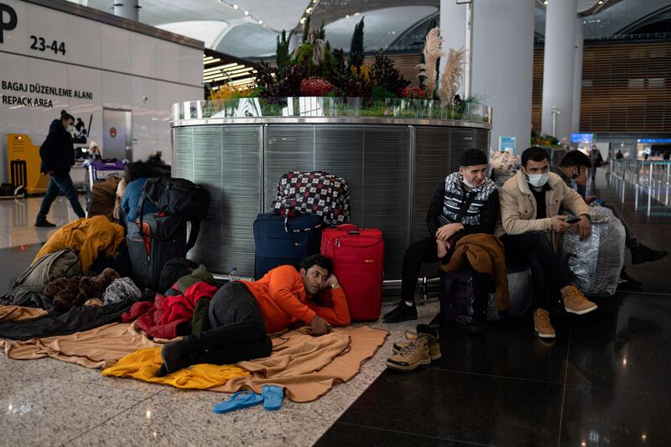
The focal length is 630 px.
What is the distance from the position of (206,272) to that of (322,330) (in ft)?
3.81

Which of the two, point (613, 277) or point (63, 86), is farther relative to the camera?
point (63, 86)

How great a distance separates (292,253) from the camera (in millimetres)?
5133

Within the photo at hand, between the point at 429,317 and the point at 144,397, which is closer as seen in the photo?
the point at 144,397

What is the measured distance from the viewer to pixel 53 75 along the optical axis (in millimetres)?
16188

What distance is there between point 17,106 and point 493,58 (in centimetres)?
1140

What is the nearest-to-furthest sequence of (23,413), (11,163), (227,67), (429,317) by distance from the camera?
1. (23,413)
2. (429,317)
3. (11,163)
4. (227,67)

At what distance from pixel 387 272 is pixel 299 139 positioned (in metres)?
1.45

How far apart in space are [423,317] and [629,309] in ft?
5.88

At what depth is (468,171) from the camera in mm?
4867

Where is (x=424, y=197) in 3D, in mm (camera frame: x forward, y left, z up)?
(5828, -826, 240)

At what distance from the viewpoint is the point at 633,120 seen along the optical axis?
138 ft

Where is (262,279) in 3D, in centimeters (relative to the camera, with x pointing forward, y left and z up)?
(456, 53, -41)

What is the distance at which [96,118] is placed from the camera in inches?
693

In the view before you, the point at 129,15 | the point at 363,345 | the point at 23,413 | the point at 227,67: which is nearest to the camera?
the point at 23,413

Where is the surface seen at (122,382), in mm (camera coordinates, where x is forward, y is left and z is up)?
(3586, 1214, -902)

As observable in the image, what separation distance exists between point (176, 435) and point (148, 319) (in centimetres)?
188

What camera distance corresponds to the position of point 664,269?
7059mm

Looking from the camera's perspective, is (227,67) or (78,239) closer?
(78,239)

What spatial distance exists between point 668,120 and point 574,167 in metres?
40.5

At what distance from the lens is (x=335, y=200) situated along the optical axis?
17.5 ft

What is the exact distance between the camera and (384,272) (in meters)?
5.76

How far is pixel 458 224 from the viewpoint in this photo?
4863mm
